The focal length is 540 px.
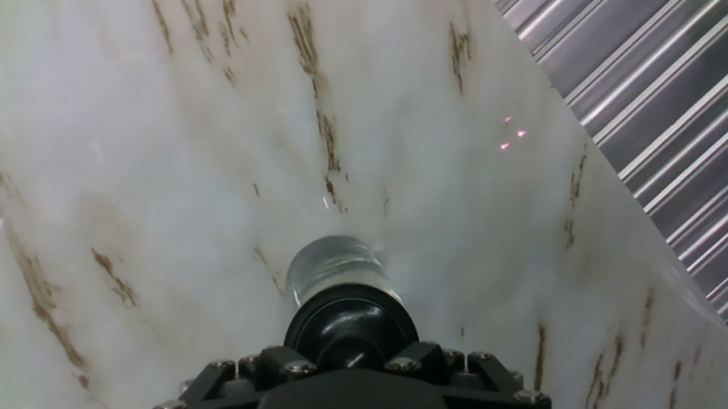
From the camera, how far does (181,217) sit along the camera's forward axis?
13.07 inches

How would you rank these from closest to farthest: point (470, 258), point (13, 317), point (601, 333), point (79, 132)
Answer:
1. point (79, 132)
2. point (13, 317)
3. point (470, 258)
4. point (601, 333)

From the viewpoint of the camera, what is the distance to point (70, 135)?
30.1cm

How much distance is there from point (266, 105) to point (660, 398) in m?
0.435

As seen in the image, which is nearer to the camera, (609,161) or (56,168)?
(56,168)

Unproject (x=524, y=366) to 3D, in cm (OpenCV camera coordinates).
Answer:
(12.9, 13.0, 44.1)

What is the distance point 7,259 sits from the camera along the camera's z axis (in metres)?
0.317

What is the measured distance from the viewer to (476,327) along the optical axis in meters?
0.415

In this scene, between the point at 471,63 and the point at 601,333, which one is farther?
the point at 601,333

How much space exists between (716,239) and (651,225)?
7.2 centimetres

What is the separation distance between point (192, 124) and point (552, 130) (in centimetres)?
23.4

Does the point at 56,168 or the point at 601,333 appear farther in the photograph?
the point at 601,333

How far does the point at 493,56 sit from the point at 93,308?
0.967 ft

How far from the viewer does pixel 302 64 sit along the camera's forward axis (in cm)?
31.7

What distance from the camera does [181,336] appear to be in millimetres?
360

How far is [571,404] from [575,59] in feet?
0.952

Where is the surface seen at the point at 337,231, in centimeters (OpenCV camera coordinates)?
(-1.8, 1.8, 36.1)

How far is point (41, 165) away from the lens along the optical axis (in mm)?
303

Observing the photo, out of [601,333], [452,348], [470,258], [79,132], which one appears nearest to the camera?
[79,132]

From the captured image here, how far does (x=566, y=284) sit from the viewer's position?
0.421 metres

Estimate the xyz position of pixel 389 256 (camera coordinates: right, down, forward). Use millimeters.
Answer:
(17, 36, 375)

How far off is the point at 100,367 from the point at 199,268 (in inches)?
3.66

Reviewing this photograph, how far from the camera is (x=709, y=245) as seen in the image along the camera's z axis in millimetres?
445
